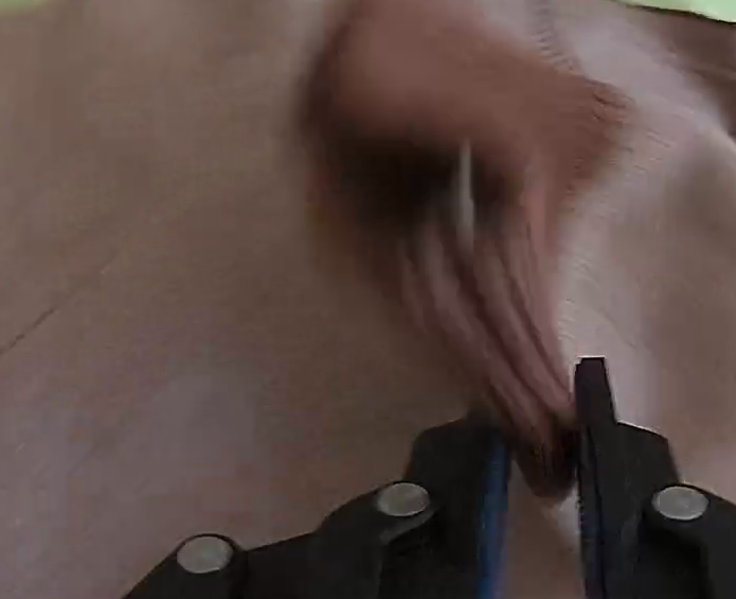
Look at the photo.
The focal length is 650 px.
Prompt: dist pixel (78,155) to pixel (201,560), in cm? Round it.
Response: That's roughly 12 centimeters.

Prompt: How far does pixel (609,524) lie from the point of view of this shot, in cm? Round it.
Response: Roughly 7 centimeters.

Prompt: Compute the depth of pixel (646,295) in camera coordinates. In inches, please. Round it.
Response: 6 inches or so.

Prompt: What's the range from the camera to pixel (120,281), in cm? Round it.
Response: That's 15 centimeters.

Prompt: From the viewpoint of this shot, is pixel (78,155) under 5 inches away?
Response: no

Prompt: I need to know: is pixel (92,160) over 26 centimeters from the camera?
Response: no

